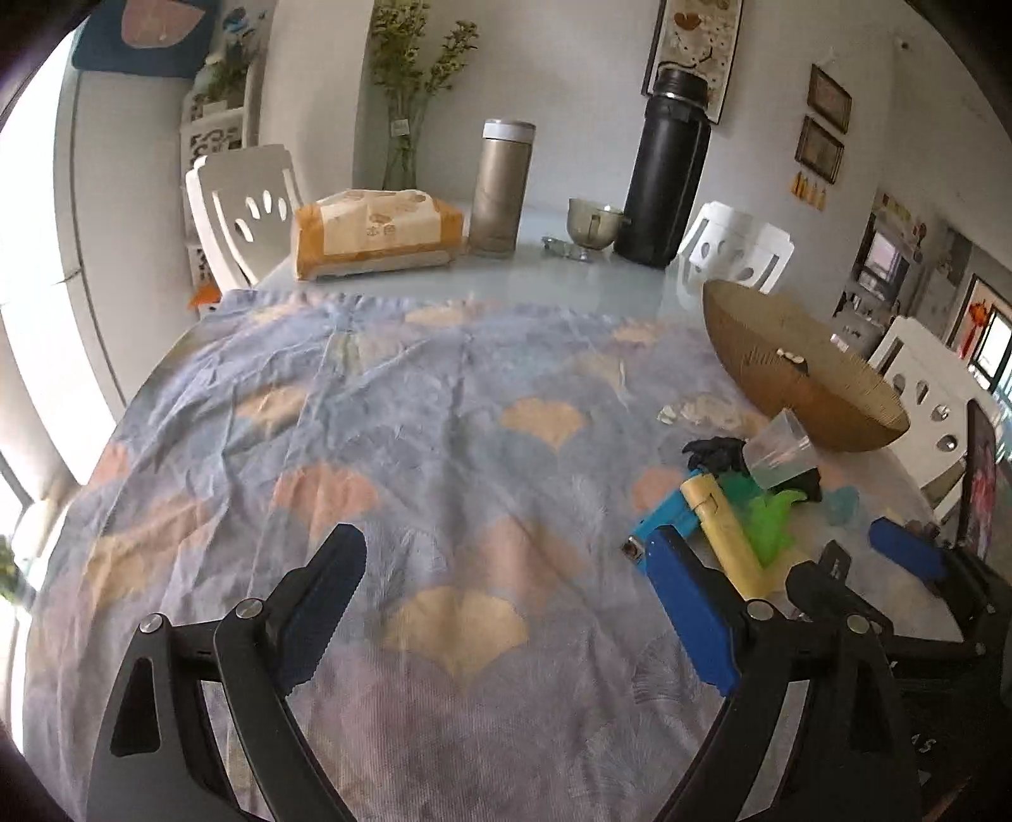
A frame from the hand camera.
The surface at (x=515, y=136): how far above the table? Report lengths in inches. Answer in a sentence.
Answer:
Relative to the table, the height of the surface at (x=515, y=136) is 6.7 inches.
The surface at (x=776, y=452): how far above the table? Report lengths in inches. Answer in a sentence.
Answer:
The surface at (x=776, y=452) is 1.9 inches above the table.
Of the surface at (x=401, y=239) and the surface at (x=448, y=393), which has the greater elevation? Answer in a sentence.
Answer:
The one that's higher is the surface at (x=401, y=239).
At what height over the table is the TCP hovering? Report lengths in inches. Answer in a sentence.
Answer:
The tool tip's height over the table is 1.6 inches.
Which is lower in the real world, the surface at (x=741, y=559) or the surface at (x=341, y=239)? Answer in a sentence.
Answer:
Of the surface at (x=741, y=559) and the surface at (x=341, y=239), the surface at (x=741, y=559) is lower.
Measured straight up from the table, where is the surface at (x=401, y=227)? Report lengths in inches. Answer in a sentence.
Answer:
Measured up from the table, the surface at (x=401, y=227) is at 2.0 inches.
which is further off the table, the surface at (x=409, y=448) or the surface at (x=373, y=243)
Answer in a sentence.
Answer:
The one that's higher is the surface at (x=373, y=243).
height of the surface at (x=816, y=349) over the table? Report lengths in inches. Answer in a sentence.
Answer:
The surface at (x=816, y=349) is 1.9 inches above the table.
